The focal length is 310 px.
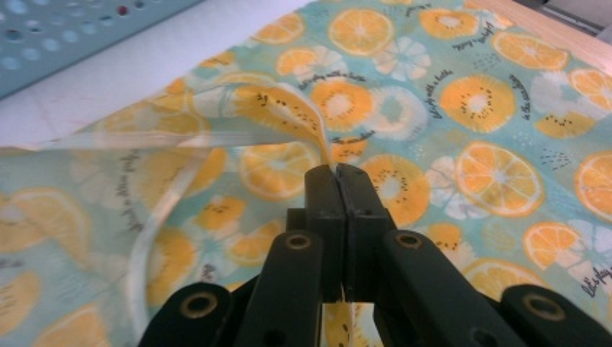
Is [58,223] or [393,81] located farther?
[393,81]

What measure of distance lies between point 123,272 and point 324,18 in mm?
234

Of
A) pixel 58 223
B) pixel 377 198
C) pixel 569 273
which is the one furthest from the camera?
pixel 58 223

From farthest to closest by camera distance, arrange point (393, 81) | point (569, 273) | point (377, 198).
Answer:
point (393, 81), point (569, 273), point (377, 198)

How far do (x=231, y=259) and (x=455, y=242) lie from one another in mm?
121

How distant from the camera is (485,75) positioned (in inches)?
8.57

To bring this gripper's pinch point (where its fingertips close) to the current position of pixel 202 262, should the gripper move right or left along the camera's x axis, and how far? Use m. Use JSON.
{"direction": "left", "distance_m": 0.064}

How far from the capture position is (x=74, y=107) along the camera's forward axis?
0.768 feet

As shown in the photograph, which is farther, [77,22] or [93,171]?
[77,22]

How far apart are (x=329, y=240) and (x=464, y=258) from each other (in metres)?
0.117

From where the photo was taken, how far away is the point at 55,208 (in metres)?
0.186

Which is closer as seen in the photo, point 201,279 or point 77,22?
point 201,279

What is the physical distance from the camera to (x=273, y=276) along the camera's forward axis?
0.198 feet

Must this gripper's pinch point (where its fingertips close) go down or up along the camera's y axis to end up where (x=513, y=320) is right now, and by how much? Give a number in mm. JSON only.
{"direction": "down", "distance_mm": 19}

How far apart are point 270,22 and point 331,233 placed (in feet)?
0.811

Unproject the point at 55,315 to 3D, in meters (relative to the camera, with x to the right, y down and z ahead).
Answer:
(-0.127, 0.072, 0.158)

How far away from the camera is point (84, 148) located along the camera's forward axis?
197mm

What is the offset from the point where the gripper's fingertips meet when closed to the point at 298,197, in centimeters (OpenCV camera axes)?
(-1.3, 0.8, 7.4)

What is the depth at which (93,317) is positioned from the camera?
0.520ft

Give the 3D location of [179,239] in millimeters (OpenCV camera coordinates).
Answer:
(-71, 37, 176)

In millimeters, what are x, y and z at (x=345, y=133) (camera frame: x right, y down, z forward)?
(27, -26, 208)

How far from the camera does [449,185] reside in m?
0.184

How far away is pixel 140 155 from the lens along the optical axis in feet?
0.641

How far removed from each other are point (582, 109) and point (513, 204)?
0.079 metres

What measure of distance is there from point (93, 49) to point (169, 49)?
0.060m

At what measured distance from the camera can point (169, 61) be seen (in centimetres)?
25.4

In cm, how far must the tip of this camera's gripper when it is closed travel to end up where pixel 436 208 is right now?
9.4
